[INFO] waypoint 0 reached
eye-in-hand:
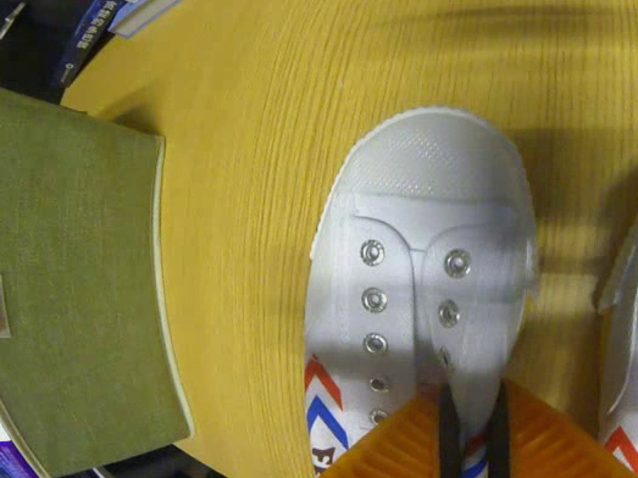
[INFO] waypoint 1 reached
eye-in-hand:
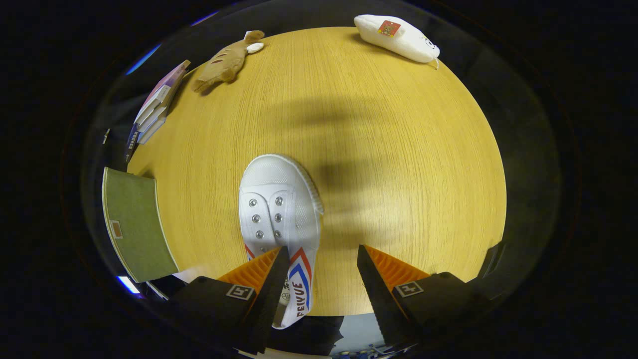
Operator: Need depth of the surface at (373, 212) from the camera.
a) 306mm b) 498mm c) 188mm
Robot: c)
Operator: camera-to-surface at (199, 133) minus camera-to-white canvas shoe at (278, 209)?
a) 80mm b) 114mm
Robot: a)
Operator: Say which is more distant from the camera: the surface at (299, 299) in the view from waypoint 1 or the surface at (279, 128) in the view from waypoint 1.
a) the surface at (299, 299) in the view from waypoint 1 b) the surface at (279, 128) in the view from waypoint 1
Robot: b)
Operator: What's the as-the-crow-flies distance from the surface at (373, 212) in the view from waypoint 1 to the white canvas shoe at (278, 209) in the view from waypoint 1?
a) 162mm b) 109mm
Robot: b)
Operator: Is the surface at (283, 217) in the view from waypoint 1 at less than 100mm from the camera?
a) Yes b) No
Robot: b)
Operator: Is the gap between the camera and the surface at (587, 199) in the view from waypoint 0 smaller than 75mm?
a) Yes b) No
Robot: b)
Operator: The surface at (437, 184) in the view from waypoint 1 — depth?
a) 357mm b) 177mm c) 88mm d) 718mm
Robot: b)
